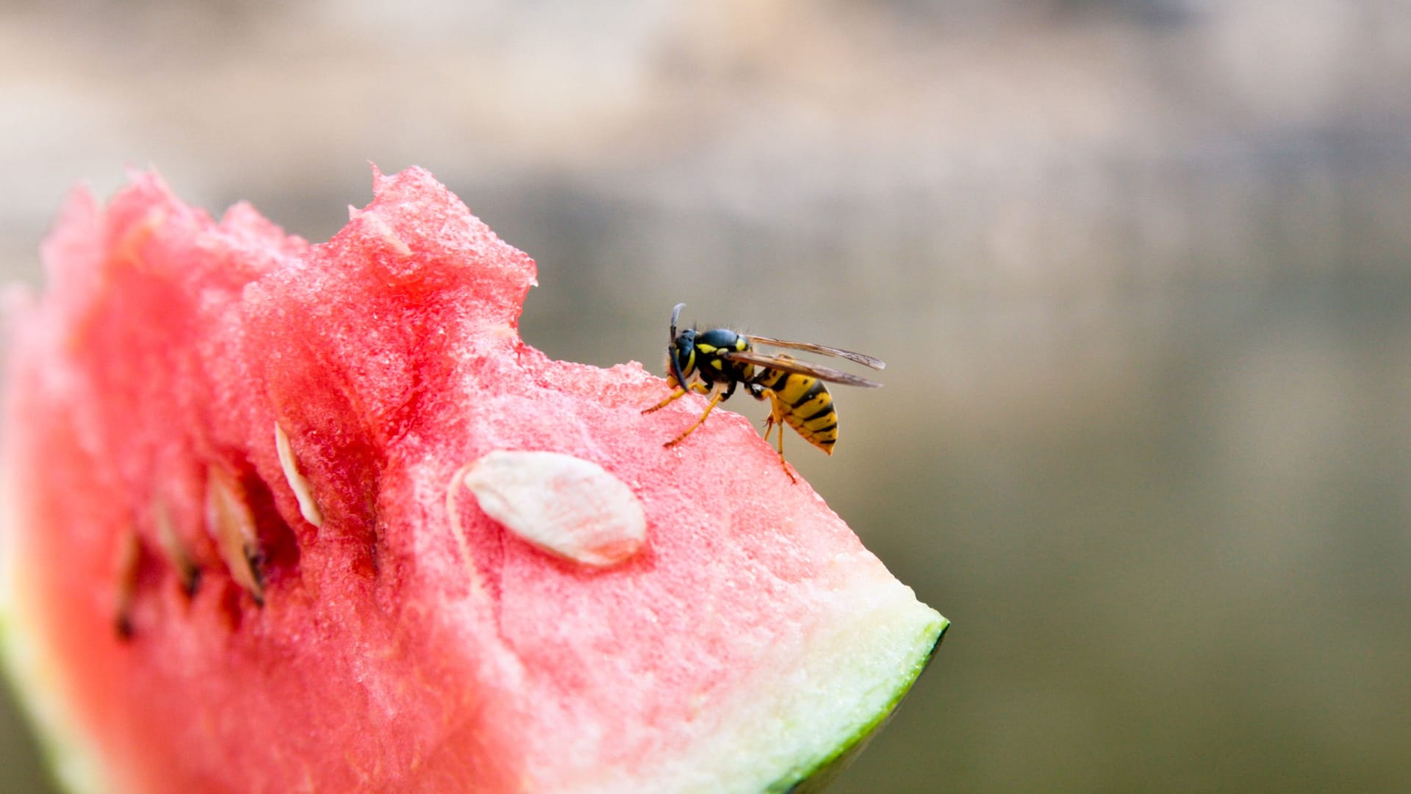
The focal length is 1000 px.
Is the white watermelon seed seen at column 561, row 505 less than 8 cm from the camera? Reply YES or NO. YES
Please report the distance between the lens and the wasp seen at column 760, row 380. 7.6 cm
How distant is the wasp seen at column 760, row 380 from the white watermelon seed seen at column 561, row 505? 2.4 cm
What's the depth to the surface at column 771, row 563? 6.2 cm
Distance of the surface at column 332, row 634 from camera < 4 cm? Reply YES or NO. NO
